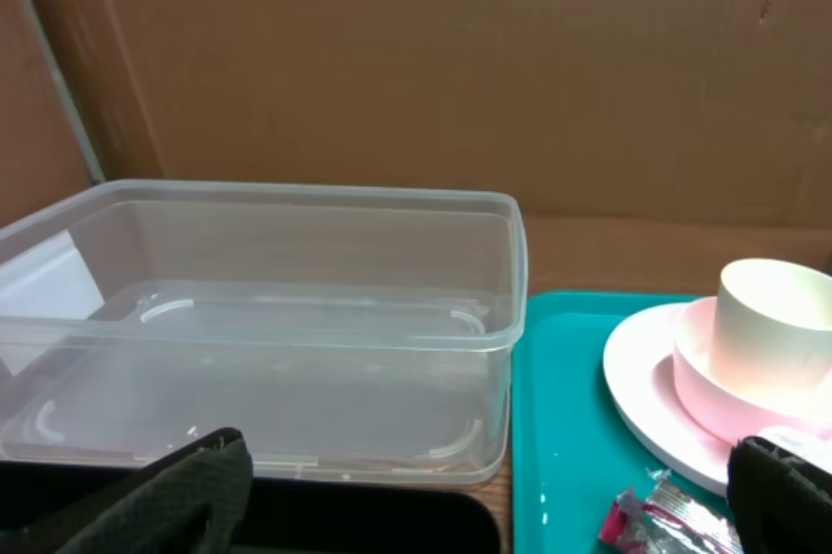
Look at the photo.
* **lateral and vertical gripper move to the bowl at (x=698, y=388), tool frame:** right by 123 millimetres / down by 117 millimetres
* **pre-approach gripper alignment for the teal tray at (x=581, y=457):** right by 52 millimetres / down by 151 millimetres
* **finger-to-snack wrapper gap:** 155 millimetres
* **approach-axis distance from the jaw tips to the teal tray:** 147 millimetres
